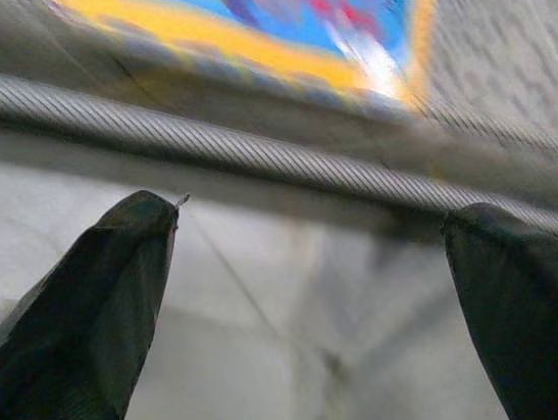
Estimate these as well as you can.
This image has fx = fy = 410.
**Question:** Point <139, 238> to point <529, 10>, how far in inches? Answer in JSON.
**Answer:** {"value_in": 9.4}

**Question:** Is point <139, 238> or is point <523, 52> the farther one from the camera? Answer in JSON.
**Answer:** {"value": "point <523, 52>"}

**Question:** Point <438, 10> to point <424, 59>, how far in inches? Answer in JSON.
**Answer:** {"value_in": 1.0}

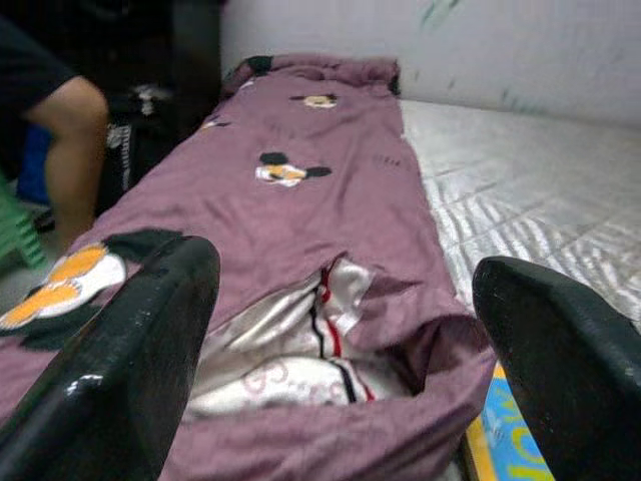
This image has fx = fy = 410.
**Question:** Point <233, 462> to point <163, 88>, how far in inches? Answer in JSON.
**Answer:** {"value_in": 42.2}

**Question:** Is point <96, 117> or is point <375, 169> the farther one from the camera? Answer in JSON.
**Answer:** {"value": "point <96, 117>"}

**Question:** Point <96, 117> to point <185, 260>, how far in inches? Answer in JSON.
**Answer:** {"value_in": 36.9}

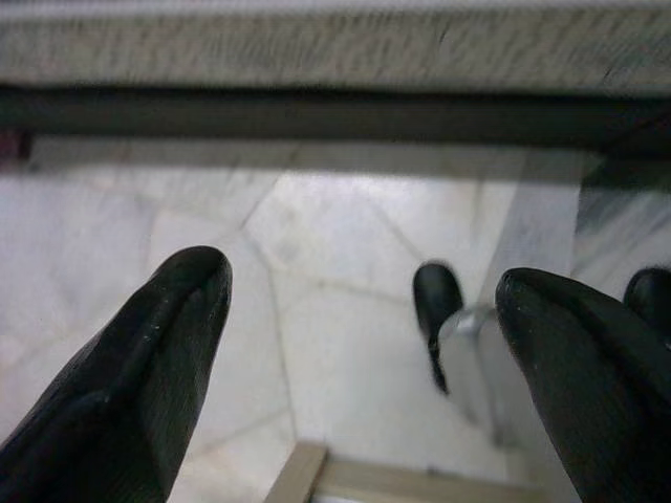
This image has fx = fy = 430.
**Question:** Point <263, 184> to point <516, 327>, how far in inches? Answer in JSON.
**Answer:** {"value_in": 24.9}

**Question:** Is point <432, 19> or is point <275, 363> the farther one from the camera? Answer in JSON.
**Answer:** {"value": "point <275, 363>"}

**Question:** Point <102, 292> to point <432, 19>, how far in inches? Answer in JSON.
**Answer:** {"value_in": 26.8}

